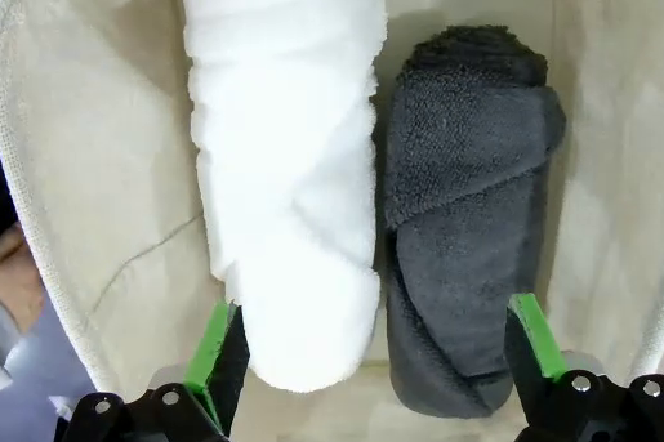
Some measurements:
1. How much is the width of the dark grey towel at (466, 224)? (in cm) Format: JSON
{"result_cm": 7.5}
2. Tell me the distance from the viewpoint to the white towel at (285, 239). (in cm) Format: JSON
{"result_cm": 19.0}
